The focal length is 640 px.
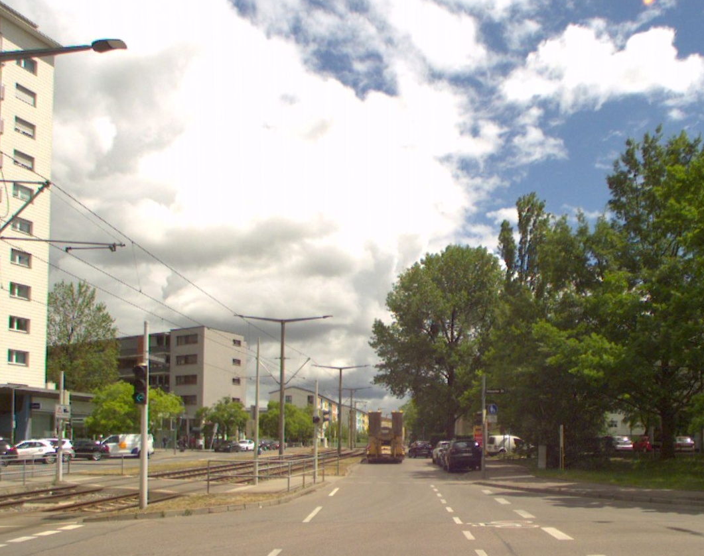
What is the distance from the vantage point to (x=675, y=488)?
56.5ft

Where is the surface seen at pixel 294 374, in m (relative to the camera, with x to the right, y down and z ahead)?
(-3.77, 6.41, 43.19)

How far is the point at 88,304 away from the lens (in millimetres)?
80182

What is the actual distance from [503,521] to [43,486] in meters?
17.5

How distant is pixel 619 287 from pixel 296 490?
16190mm

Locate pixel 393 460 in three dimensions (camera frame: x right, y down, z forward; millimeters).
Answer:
(2768, 11761, 41062)

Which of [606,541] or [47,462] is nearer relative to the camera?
[606,541]

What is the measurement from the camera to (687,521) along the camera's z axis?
11038 mm

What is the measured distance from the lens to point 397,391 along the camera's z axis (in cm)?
6543

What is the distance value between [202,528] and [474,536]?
4862mm

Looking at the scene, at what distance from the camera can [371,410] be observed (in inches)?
1642

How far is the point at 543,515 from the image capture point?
12.1 metres

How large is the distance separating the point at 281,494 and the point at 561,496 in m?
7.67

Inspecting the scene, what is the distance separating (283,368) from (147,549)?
34652mm

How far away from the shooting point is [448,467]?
30883mm

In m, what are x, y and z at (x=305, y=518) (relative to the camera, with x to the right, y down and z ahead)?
(-0.91, 4.61, 12.03)

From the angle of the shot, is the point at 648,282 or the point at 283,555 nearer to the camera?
the point at 283,555

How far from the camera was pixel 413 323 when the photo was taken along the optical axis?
210 ft

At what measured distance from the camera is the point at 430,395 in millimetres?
61678

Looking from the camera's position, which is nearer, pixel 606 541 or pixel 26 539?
pixel 606 541

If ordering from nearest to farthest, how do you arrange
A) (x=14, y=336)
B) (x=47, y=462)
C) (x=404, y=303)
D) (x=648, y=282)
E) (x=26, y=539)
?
1. (x=26, y=539)
2. (x=648, y=282)
3. (x=47, y=462)
4. (x=14, y=336)
5. (x=404, y=303)

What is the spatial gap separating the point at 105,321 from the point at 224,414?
56.8ft

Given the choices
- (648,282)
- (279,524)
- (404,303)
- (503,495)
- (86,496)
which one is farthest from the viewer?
(404,303)
